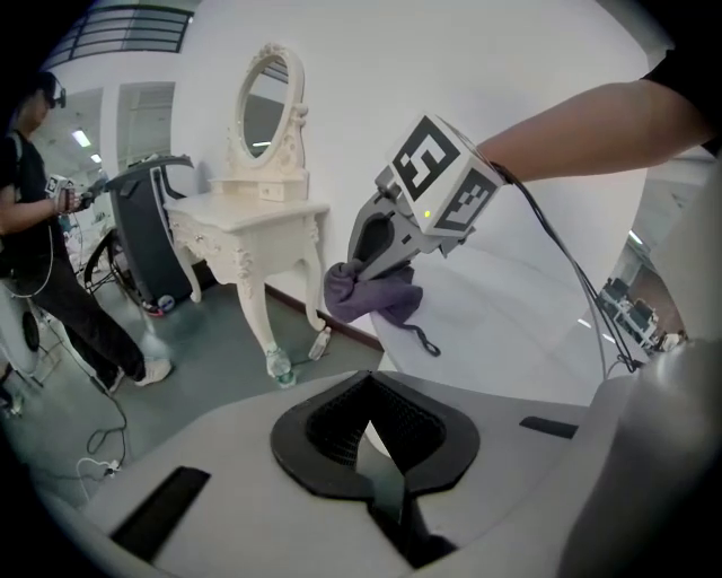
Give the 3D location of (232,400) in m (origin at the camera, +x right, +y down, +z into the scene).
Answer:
(-0.663, 0.559, 0.628)

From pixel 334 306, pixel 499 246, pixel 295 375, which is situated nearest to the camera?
pixel 334 306

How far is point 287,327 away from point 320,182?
879 mm

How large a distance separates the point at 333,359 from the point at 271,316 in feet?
1.808

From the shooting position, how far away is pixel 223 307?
3.463 ft

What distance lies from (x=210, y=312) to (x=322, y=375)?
97.5 cm

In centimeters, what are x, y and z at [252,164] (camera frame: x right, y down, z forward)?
(-60.7, -65.7, 68.9)

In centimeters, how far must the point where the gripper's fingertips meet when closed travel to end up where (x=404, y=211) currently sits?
14.4

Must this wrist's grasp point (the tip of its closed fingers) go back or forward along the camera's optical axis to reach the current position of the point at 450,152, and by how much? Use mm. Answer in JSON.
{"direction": "back", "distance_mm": 20}

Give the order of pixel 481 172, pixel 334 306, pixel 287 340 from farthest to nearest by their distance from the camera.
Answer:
pixel 287 340
pixel 334 306
pixel 481 172

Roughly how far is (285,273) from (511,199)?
3.941ft

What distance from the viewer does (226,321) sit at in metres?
0.978

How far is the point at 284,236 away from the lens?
1.901 ft

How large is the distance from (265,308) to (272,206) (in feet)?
1.266

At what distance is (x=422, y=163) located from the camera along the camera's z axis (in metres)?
0.111

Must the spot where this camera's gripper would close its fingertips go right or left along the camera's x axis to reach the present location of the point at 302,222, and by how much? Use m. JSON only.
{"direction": "left", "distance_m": 0.264}

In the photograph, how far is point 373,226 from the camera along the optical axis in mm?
215

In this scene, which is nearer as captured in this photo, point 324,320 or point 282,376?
point 282,376

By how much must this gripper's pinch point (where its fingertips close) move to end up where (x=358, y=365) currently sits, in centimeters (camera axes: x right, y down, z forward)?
(-5.6, 38.1, 79.8)

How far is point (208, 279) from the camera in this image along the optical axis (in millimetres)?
1139

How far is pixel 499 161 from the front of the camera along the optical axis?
0.121m

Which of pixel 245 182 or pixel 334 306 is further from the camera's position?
pixel 245 182

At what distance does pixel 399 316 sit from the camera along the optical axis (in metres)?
0.198

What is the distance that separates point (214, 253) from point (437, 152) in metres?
0.664

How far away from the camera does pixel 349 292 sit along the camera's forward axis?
0.208 meters

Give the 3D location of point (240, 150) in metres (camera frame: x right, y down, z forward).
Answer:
(-0.712, -0.777, 0.679)

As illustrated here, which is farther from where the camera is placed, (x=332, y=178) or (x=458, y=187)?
(x=332, y=178)
